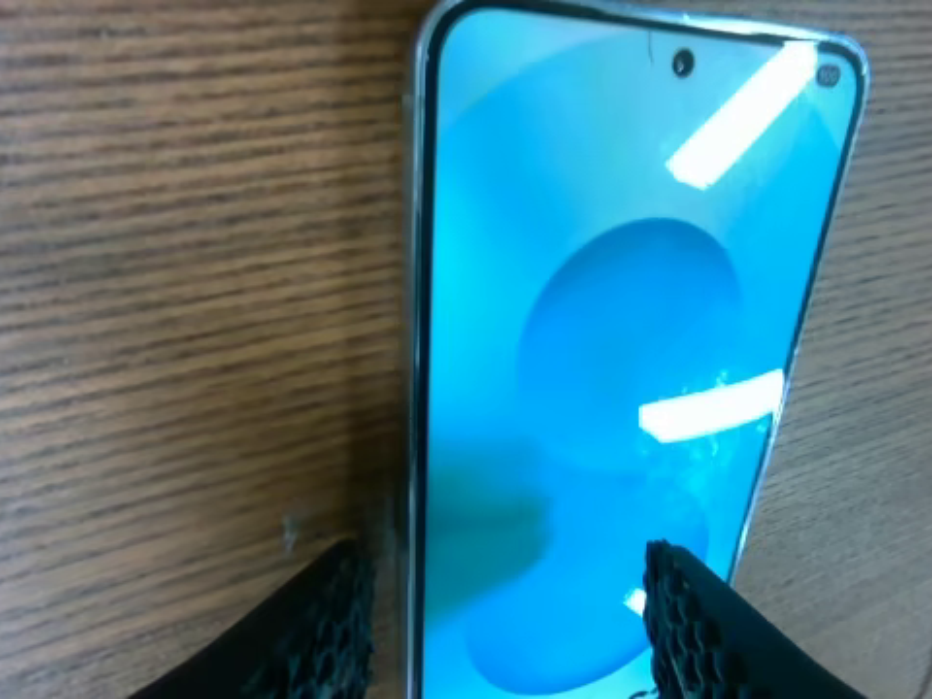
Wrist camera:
With respect to the fingers, the phone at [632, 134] is located on the right.
Measured from the camera, the phone is 3.3 inches away.
